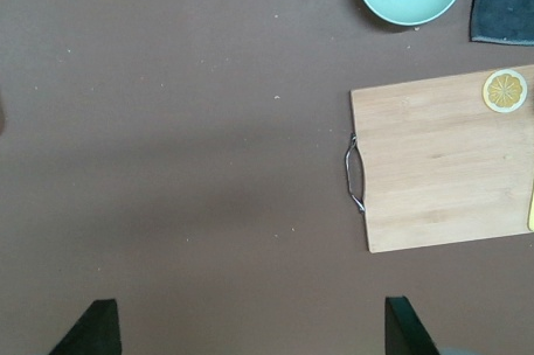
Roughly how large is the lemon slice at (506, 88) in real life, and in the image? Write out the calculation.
Actual size ≈ 5.9 cm
Endpoints: (489, 107), (521, 74)
Apparent size = √((521 - 489)² + (107 - 74)²) = 46 px
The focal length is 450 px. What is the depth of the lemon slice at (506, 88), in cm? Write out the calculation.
Depth = focal length × actual size / apparent size = 450 × 5.9 / 46 = 57.7 cm
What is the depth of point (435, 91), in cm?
61.1
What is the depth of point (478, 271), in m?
0.67
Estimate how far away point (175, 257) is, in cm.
67.2
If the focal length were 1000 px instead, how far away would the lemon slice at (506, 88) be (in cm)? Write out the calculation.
Depth = focal length × actual size / apparent size = 1000 × 5.9 / 46 = 128.3 cm
